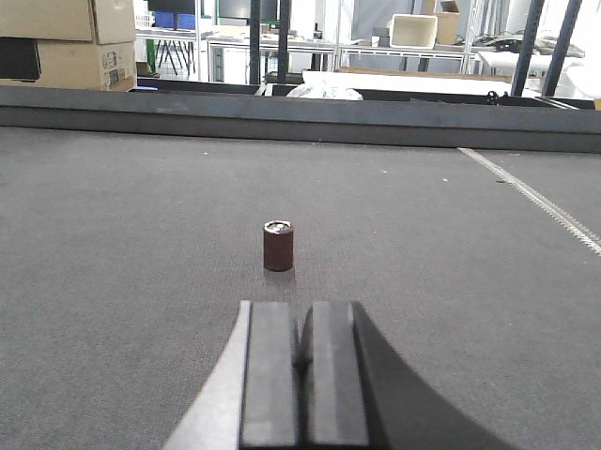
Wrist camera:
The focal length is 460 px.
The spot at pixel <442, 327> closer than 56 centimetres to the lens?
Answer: yep
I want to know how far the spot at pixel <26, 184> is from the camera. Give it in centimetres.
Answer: 62.4 centimetres
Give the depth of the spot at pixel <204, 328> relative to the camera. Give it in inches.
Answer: 14.6 inches
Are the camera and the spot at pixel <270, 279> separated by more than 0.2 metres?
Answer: yep
